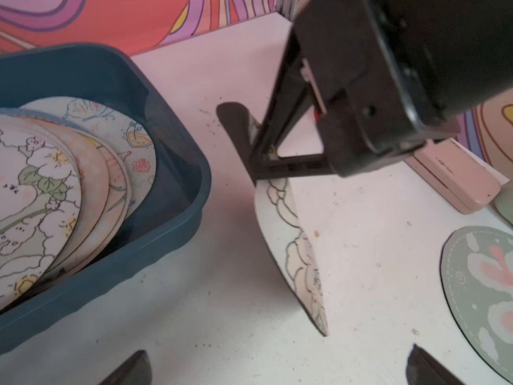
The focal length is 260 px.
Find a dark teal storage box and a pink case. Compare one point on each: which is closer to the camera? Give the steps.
Dark teal storage box: at (87, 71), depth ≈ 29.8 cm
Pink case: at (451, 171), depth ≈ 34.6 cm
Comparison: 29.8 < 34.6
Closer to the camera: dark teal storage box
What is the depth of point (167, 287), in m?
0.242
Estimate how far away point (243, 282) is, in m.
0.257
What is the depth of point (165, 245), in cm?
22.2
